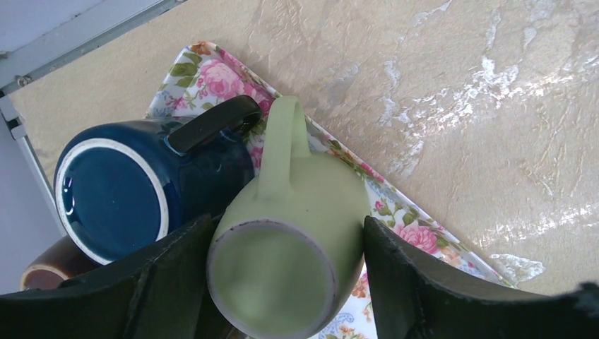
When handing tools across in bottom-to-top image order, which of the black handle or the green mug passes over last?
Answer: the black handle
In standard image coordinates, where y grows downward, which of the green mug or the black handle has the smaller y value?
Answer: the black handle
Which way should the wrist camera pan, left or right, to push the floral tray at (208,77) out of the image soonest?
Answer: right
